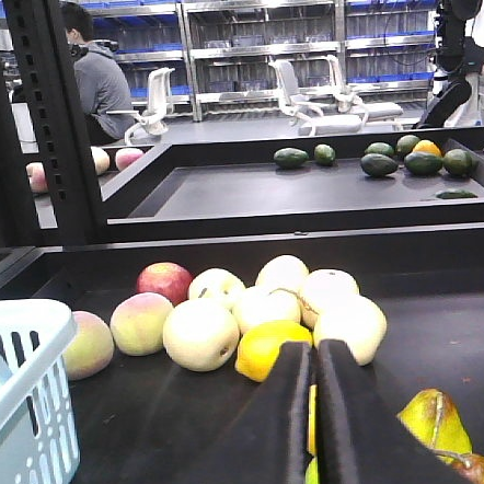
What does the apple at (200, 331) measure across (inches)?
approx. 3.2 in
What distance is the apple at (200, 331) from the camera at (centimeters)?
approx. 60.4 cm
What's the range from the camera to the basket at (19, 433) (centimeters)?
approx. 38.5 cm
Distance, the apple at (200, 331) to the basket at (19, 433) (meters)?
approx. 0.237 m
